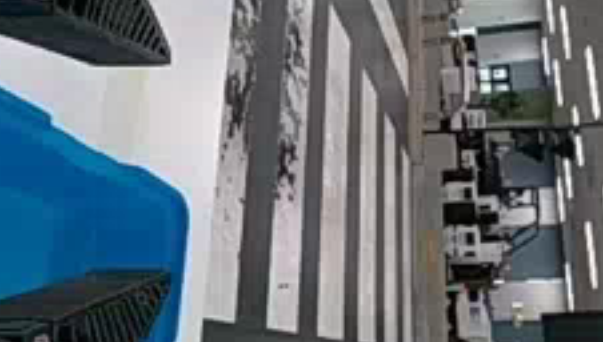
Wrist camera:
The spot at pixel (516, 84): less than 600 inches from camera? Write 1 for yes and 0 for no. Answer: 1
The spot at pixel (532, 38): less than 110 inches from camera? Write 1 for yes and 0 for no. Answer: 0
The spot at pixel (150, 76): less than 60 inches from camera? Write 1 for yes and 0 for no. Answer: 1
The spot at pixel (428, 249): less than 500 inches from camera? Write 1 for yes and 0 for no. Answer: 1
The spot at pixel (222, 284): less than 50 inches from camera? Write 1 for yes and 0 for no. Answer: 0
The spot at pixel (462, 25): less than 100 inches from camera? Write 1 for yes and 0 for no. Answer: 0
